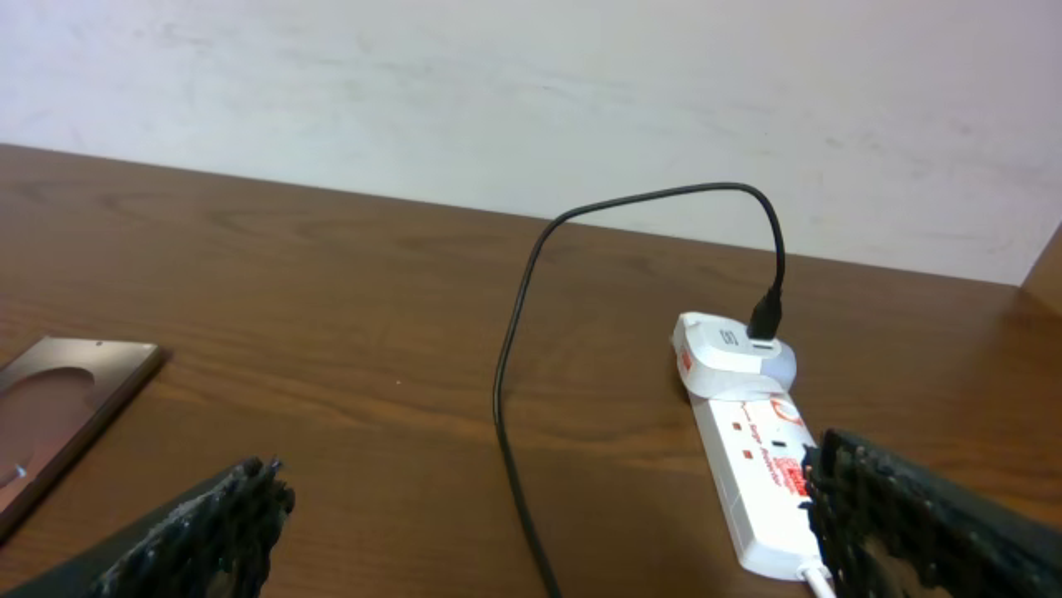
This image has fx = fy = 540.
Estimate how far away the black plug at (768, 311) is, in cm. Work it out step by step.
True span ≈ 3.6 cm
Endpoints: (758, 340), (777, 288)
Span in pixels = √((777 - 758)² + (340 - 288)²) = 55 px
Depth = focal length · true span / span in pixels = 540 · 3.6 / 55 = 35.3 cm
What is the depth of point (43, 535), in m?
0.244
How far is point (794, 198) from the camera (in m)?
0.591
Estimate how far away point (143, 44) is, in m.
0.553
